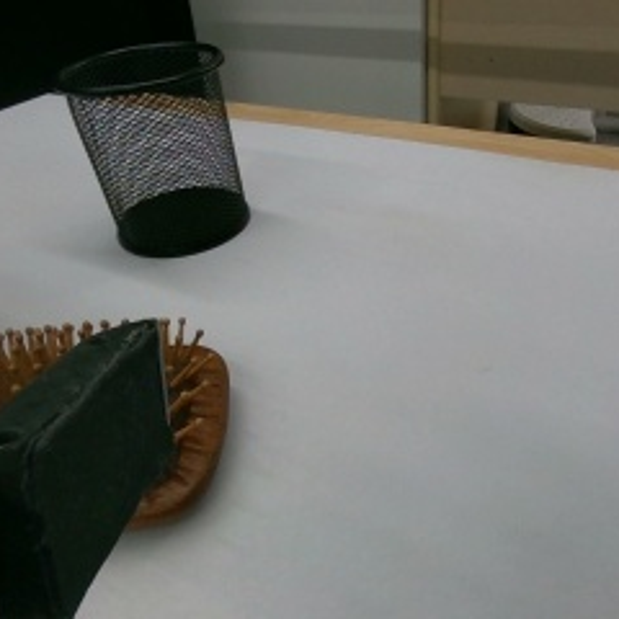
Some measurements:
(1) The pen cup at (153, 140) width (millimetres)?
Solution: 76 mm
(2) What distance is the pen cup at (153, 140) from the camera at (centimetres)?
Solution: 28.7 cm
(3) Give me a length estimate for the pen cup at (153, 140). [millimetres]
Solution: 126 mm
